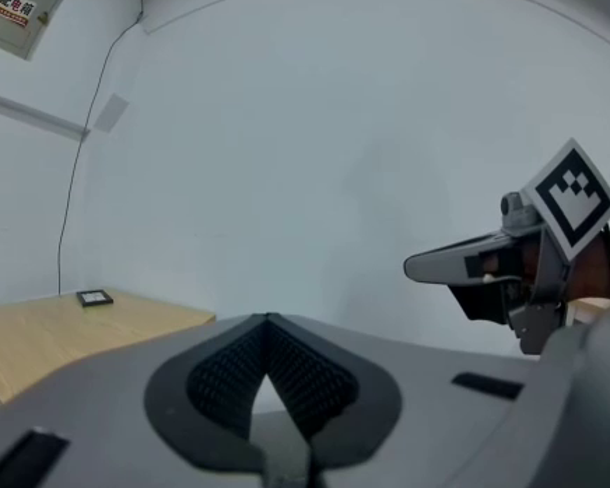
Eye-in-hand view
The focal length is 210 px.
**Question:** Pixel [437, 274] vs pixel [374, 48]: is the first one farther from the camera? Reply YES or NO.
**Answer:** NO

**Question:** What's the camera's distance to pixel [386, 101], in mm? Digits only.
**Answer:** 577

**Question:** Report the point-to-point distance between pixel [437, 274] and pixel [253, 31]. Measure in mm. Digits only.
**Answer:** 1015

